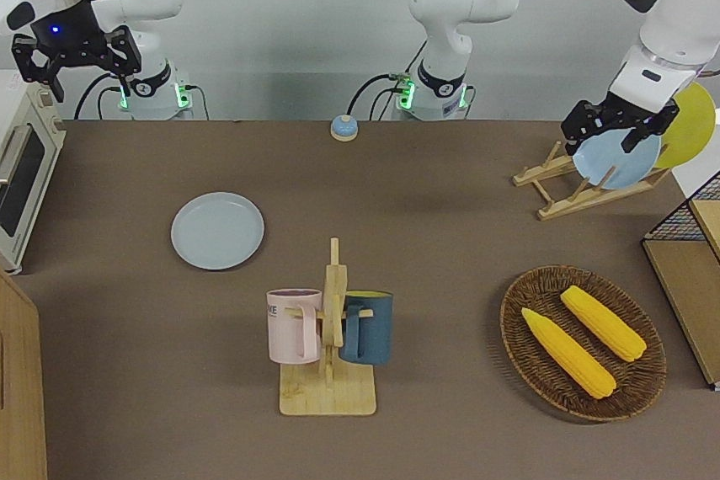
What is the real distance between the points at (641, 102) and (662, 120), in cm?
16.6
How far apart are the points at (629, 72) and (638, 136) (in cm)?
19.3
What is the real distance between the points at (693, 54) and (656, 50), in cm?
3.8
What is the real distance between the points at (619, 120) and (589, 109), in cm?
4.7
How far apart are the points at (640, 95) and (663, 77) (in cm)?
3.5
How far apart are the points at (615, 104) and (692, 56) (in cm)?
11.4
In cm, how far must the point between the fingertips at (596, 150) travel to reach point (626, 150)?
4.3
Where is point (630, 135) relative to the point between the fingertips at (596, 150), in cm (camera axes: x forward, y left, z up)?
-1.9, -4.2, 2.2
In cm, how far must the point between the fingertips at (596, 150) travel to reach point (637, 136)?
5.9
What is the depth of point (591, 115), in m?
0.741
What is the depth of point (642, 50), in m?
0.649
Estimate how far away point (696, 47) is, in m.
0.610
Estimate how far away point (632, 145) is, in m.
0.812
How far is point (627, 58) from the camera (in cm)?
66.0
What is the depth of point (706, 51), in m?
0.617
